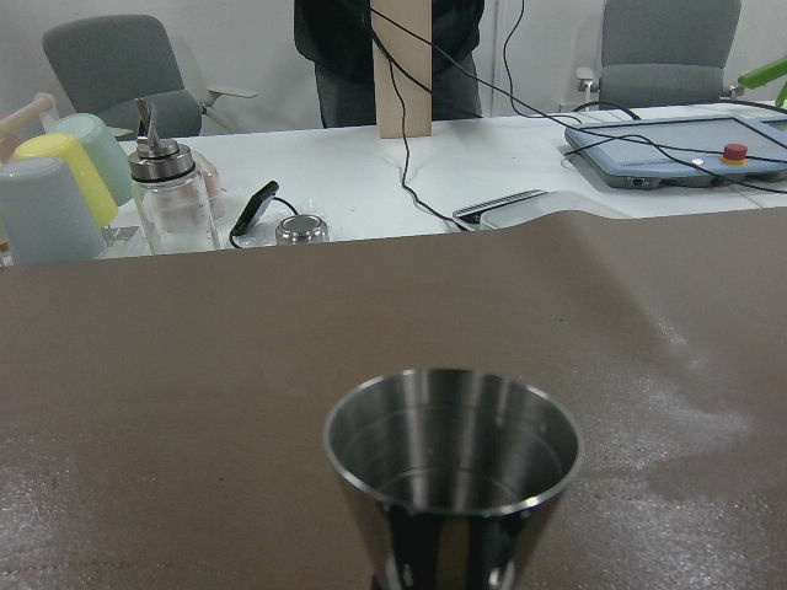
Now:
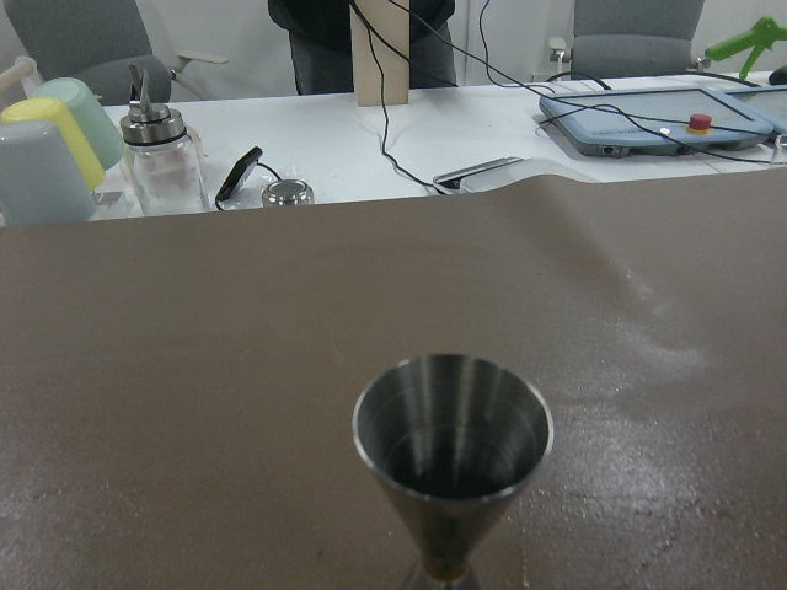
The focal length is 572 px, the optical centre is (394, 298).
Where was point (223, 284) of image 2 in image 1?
[219, 330]
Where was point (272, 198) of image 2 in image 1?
[285, 234]
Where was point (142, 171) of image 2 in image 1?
[152, 208]
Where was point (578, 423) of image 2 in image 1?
[601, 502]
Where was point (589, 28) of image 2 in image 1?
[618, 58]
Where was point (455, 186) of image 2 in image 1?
[475, 220]
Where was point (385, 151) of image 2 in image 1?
[405, 184]
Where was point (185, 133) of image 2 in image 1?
[194, 169]
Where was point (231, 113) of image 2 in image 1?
[253, 147]
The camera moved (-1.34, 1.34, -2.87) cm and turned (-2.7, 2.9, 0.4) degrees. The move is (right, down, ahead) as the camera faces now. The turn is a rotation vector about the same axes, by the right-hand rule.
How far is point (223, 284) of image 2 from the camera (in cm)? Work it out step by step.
Same point in image 1: (219, 330)
Lens distortion: small
Without the rotation = (219, 330) rotated by (2.7, -2.9, -0.4) degrees = (187, 305)
Shift in x = 187 - 223 = -36 px
Pixels from centre = 187 - 394 = -207 px
Depth = (focal length * move right - pixels from centre * move ahead) / shift = (572 * (-1.34) - (-207) * (-2.87)) / (-36) = (-766.48 - 594.09) / (-36) = -1360.57 / (-36) = 37.8 cm
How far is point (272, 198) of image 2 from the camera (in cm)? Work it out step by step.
Same point in image 1: (285, 234)
Lens distortion: small
Without the rotation = (285, 234) rotated by (2.7, -2.9, -0.4) degrees = (253, 207)
Shift in x = 253 - 272 = -19 px
Pixels from centre = 253 - 394 = -141 px
Depth = (focal length * move right - pixels from centre * move ahead) / shift = (572 * (-1.34) - (-141) * (-2.87)) / (-19) = (-766.48 - 404.67) / (-19) = -1171.15 / (-19) = 61.6 cm
